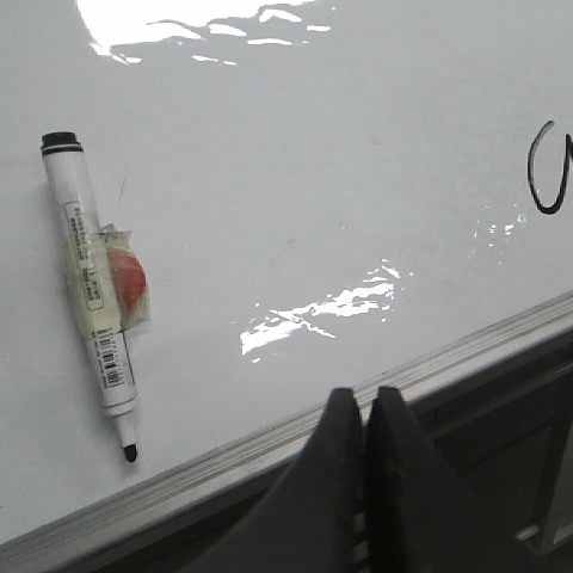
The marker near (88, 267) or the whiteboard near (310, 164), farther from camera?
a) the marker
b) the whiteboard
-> b
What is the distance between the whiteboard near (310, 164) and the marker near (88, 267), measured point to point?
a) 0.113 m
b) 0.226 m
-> a
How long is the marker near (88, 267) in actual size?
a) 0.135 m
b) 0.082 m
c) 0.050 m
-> a
